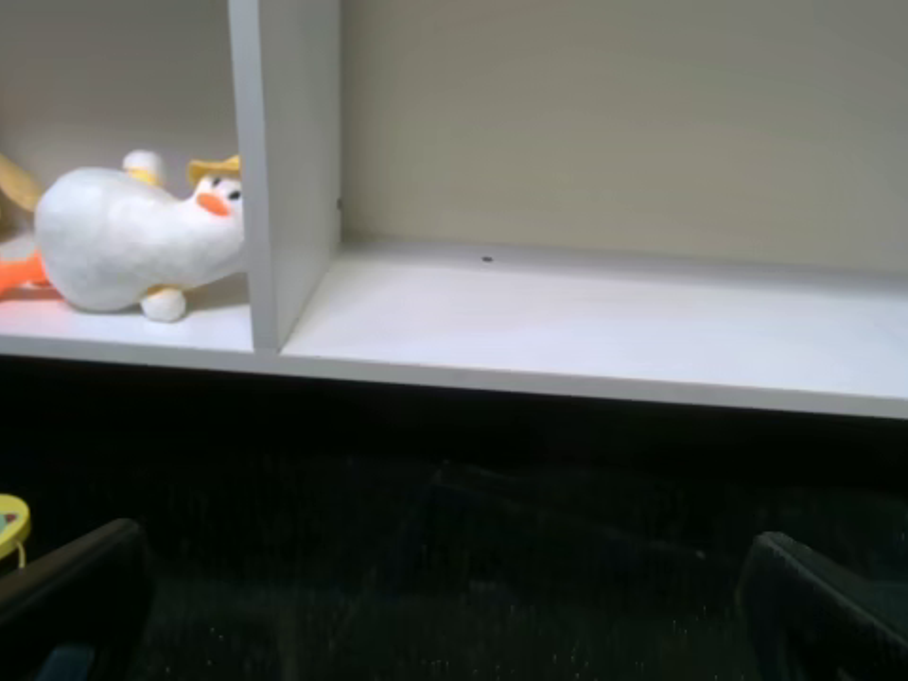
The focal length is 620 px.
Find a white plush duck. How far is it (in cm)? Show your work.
Location: (137, 244)
Edges: (89, 308), (98, 168)
Span in pixels = √((98 − 89)² + (308 − 168)²) = 140 px
Real span ≈ 7.3 cm
Distance from the camera = focal length × real span / span in pixels = 620 × 7.3 / 140 = 32.3 cm
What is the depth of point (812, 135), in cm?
44.1
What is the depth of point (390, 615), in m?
0.280
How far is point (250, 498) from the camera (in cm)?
34.1
